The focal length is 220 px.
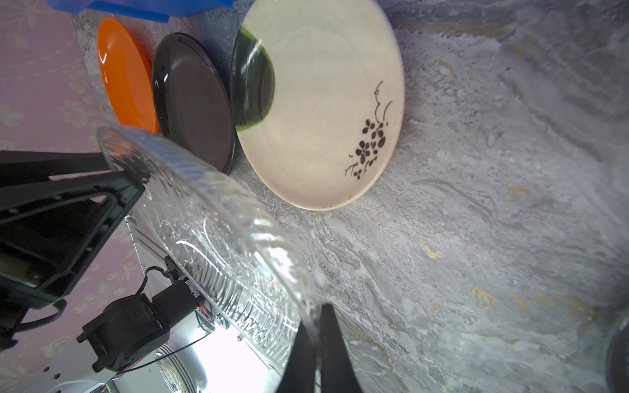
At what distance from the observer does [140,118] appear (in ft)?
1.088

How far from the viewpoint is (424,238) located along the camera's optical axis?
0.162 metres

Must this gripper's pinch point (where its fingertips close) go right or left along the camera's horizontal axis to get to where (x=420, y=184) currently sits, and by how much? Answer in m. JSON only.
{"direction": "right", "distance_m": 0.072}

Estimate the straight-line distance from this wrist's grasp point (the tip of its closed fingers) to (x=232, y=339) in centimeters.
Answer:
41.5

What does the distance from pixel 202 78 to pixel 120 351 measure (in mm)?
374

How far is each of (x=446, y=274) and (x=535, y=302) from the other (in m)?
0.048

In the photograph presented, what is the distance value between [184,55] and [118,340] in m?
0.381

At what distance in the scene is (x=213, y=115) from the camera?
240 mm

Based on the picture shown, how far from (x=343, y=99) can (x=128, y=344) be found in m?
0.434

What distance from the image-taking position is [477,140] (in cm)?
12.8

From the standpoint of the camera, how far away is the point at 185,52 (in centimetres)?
21.9

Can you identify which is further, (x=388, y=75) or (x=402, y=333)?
(x=402, y=333)

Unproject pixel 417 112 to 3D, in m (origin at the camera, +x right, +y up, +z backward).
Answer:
(0.065, 0.047, -0.140)

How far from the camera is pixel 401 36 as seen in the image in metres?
0.132

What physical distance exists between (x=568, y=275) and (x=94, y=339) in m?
0.524

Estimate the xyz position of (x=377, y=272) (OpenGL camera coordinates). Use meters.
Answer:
(0.055, -0.066, -0.194)

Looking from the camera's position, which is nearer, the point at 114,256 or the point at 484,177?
the point at 484,177

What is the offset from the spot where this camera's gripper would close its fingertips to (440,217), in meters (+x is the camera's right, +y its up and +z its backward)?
(0.086, 0.035, -0.056)

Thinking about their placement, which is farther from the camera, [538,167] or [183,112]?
[183,112]

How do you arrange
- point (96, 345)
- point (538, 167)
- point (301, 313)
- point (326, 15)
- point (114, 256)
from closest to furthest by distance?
point (301, 313) → point (538, 167) → point (326, 15) → point (96, 345) → point (114, 256)

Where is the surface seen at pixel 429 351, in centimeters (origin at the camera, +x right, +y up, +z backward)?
(9.9, -12.8, -19.0)

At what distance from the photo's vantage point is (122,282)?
61.1 cm

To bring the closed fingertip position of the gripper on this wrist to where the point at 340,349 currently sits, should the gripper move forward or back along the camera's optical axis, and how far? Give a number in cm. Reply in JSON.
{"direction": "back", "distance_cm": 2.4}

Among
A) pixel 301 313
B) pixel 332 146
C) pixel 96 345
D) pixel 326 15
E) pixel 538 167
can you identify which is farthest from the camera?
pixel 96 345

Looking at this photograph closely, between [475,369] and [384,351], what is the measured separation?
0.247 ft

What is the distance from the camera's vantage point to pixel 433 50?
12.6 cm

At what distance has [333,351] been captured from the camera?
7.0 centimetres
